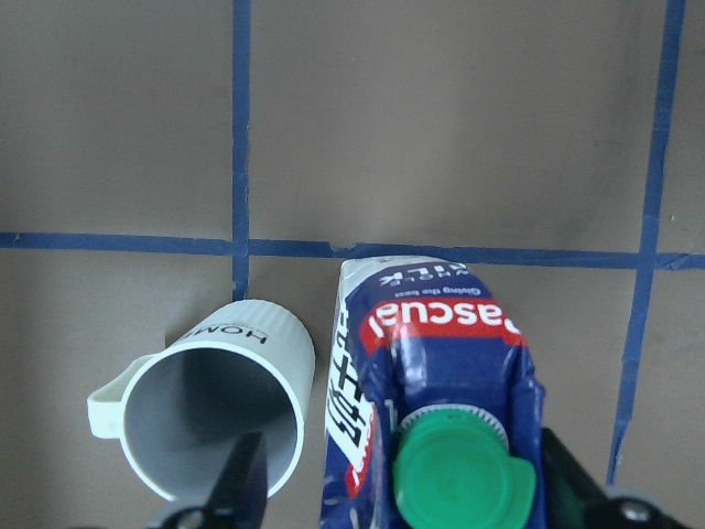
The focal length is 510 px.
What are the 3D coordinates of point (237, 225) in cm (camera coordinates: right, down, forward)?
(-7.1, -2.4, 30.8)

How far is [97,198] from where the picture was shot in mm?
308

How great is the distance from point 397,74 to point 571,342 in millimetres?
191

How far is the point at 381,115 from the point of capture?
295 mm

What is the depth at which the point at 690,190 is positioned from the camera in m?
0.296

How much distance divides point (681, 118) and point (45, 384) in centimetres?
41.9

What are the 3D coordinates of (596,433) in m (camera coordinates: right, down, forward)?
(0.153, 0.107, 0.323)

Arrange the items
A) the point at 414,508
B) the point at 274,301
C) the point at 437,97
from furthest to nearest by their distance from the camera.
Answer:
the point at 274,301, the point at 437,97, the point at 414,508

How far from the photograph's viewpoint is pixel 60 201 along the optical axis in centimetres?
30.9

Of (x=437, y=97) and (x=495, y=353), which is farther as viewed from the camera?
(x=437, y=97)

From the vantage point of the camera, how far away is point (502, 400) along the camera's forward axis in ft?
0.452

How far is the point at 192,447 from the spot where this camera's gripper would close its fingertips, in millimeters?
149

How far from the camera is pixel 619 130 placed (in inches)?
11.49

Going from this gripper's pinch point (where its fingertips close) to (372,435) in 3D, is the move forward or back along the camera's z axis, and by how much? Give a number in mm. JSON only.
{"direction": "back", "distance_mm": 22}

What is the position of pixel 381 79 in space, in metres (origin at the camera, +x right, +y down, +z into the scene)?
(0.015, -0.105, 0.291)

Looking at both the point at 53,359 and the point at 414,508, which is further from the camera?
the point at 53,359

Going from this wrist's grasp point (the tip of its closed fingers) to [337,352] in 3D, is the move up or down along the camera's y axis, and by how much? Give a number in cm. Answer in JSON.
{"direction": "up", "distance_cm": 2.4}

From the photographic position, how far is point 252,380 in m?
0.324

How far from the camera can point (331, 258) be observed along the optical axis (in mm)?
310

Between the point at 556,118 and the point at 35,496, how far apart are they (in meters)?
0.413

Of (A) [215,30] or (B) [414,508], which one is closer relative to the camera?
(B) [414,508]

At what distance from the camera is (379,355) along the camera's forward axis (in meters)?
0.145

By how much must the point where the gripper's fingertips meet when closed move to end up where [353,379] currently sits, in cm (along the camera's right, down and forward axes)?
(-1.2, -1.9, 1.4)

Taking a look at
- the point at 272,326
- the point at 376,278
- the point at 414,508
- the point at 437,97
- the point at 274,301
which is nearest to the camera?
the point at 414,508

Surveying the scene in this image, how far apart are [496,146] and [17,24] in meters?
0.285

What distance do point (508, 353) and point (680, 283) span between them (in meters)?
0.225

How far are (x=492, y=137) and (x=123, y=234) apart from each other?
8.94 inches
